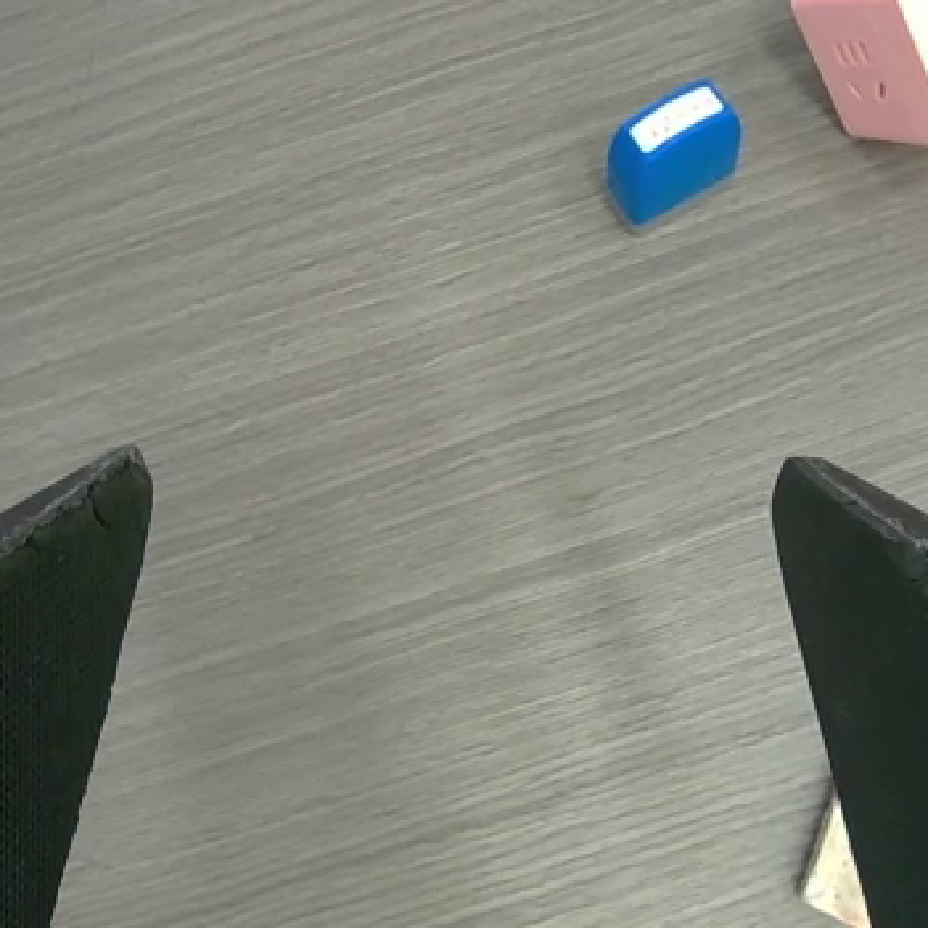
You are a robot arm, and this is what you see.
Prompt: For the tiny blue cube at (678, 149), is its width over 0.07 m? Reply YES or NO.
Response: NO.

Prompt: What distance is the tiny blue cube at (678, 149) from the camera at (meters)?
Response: Approximately 0.329 m.

